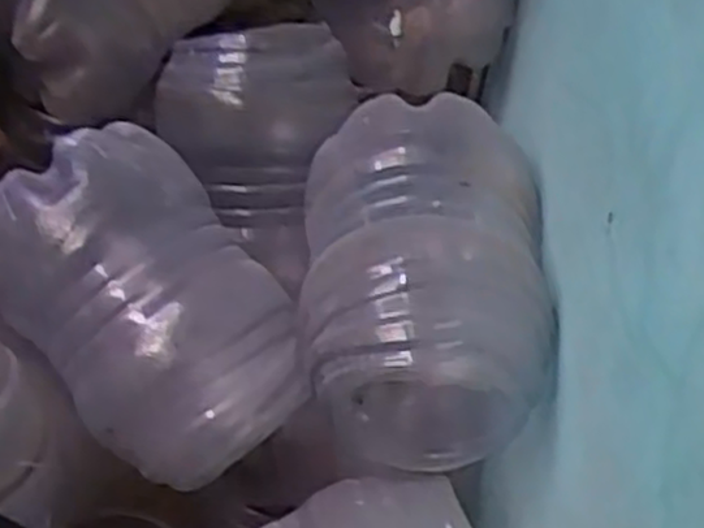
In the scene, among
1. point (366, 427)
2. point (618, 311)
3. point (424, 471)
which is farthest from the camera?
point (366, 427)

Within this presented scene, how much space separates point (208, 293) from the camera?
102.5cm

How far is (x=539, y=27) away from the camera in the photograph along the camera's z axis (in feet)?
3.86

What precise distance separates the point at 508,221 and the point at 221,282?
29.8 cm

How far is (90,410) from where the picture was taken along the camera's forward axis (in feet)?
3.28

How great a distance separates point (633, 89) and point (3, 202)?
25.18 inches

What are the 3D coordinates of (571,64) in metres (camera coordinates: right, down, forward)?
(0.240, -0.218, 1.102)

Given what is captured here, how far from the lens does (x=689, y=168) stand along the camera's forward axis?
709 millimetres

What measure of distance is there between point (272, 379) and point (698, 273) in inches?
17.84

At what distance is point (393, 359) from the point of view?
86.8 centimetres

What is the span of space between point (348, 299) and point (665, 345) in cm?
30.0

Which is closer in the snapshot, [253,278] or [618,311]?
[618,311]

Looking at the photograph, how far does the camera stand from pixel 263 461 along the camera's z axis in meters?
1.26

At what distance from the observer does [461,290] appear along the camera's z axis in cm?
87.7

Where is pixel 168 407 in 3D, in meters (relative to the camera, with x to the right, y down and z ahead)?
(-0.183, 0.144, 0.996)

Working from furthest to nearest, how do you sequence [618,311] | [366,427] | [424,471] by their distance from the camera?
1. [366,427]
2. [424,471]
3. [618,311]

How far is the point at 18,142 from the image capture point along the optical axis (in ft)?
4.20

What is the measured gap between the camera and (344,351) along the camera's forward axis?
0.90 meters

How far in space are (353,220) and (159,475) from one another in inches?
12.96

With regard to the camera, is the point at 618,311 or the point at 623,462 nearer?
the point at 623,462

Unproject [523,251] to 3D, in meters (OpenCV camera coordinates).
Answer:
(0.162, -0.012, 0.951)

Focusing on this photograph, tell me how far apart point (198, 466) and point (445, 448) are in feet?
0.83
